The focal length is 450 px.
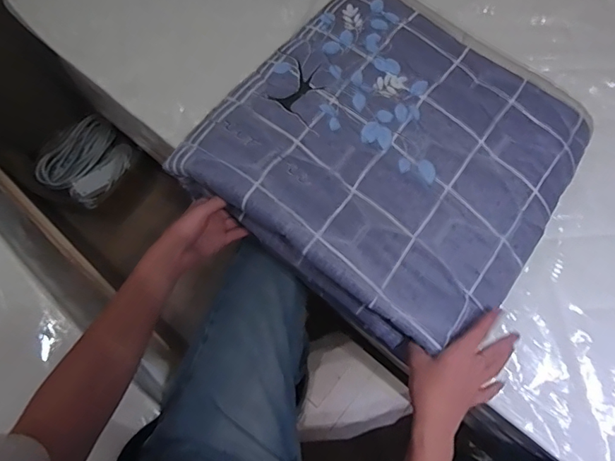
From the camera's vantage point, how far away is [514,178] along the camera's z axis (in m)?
0.578

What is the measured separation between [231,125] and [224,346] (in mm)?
281

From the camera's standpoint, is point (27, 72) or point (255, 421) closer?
point (255, 421)

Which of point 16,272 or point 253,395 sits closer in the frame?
point 253,395

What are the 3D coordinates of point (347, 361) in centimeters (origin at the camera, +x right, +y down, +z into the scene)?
(9.7, 29.5, 108.6)

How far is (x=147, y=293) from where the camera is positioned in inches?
20.65

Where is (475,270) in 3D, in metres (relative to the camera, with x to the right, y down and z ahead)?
(0.207, 0.047, 0.552)

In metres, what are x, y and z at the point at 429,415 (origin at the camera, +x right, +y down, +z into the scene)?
(0.124, 0.183, 0.475)

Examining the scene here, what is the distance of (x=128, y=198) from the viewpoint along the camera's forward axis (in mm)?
1185

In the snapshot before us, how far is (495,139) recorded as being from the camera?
585 millimetres

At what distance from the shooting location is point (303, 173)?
1.859ft

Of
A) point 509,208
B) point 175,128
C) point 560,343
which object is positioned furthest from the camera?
point 175,128

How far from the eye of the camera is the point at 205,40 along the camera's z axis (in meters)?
0.802

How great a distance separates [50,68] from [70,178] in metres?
0.302

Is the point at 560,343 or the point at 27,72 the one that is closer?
the point at 560,343

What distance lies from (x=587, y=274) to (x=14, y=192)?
3.395ft

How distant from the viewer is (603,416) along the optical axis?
1.966 ft

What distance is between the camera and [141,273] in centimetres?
52.8

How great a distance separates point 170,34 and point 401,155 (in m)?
0.512

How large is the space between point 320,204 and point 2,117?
100.7cm

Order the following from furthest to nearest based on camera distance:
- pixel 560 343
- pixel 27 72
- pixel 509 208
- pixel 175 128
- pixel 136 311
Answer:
1. pixel 27 72
2. pixel 175 128
3. pixel 560 343
4. pixel 509 208
5. pixel 136 311

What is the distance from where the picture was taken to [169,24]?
31.90 inches

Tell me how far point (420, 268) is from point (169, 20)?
648 millimetres
